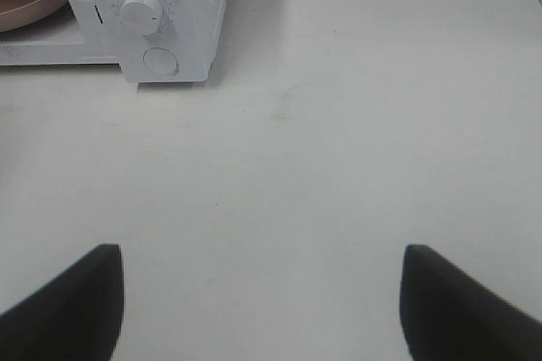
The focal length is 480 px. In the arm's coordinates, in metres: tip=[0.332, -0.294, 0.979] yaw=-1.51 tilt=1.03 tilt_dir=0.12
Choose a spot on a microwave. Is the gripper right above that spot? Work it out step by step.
Microwave: at (143, 0)
Going straight down, the gripper lands: below the picture
Gap right in the picture ≈ -0.117 m
Gap up in the picture ≈ 0.336 m
Picture right, in the arm's axes = (cos(yaw), sin(yaw)) = (cos(-1.51), sin(-1.51)) = (0.061, -0.998)
Picture up, in the arm's axes = (-sin(yaw), cos(yaw)) = (0.998, 0.061)
Move = gap right * picture right + gap up * picture up = -0.117 * (0.061, -0.998) + 0.336 * (0.998, 0.061) = (0.328, 0.137) m
Goal = tip + move = (0.332, -0.294) + (0.328, 0.137) = (0.660, -0.157) m
Length of the move = sqrt(0.328^2 + 0.137^2) = 0.355 m
Lined up (within 0.02 m)? 0.355 >= 0.02, so no
